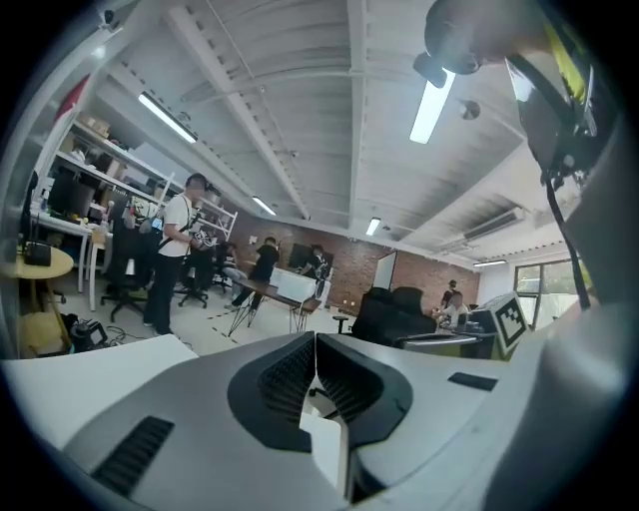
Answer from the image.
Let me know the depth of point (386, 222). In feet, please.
12.9 feet
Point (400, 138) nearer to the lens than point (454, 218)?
yes
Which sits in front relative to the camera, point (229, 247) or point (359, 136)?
point (359, 136)
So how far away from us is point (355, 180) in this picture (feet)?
7.7 feet
